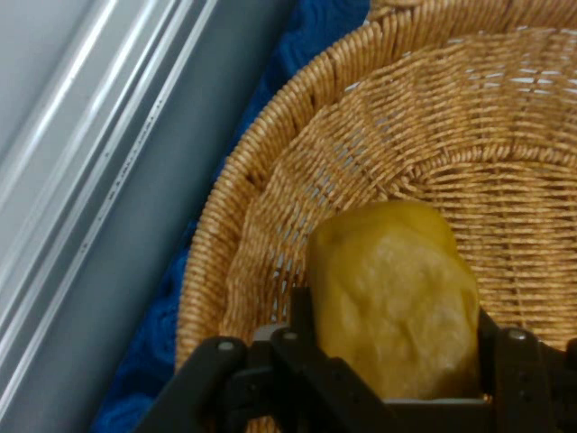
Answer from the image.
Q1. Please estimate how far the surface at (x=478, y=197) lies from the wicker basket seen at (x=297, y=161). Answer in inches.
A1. 3.5 inches

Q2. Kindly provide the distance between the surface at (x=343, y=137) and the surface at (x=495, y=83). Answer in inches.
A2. 3.0 inches

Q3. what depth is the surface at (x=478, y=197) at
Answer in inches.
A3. 10.2 inches

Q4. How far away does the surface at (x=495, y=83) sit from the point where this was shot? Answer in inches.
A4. 10.2 inches

